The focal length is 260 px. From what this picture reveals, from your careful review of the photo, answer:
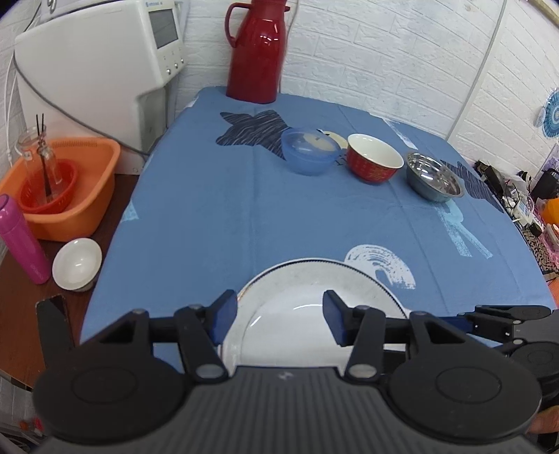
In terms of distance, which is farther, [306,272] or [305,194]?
[305,194]

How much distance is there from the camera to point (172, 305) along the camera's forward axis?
0.228 m

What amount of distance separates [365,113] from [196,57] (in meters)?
0.541

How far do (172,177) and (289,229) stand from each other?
189mm

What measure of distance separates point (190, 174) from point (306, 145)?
0.685ft

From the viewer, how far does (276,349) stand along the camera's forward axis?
20.5 centimetres

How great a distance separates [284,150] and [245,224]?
0.150 m

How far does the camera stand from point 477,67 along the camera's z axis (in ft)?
1.976

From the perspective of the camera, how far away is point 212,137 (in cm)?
44.4

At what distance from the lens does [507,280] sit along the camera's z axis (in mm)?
363

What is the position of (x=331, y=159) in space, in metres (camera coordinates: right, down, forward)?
(0.067, -0.114, 0.396)

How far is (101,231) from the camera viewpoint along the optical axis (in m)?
0.450

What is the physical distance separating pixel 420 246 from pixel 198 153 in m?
0.387

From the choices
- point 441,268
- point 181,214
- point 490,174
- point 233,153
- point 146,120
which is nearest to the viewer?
point 181,214

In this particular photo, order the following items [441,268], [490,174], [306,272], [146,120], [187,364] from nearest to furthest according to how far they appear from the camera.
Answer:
[187,364] → [306,272] → [441,268] → [146,120] → [490,174]

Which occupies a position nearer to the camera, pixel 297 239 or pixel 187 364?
pixel 187 364

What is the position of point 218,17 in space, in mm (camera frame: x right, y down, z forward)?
(-187, -576, 502)

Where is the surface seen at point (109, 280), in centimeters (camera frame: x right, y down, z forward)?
(-18.7, 5.0, 22.3)

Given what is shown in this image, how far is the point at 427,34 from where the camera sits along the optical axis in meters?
0.545

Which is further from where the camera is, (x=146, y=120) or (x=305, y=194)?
(x=146, y=120)

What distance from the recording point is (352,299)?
24.0 cm

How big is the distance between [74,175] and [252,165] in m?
0.454

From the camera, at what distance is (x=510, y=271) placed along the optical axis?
0.384 m
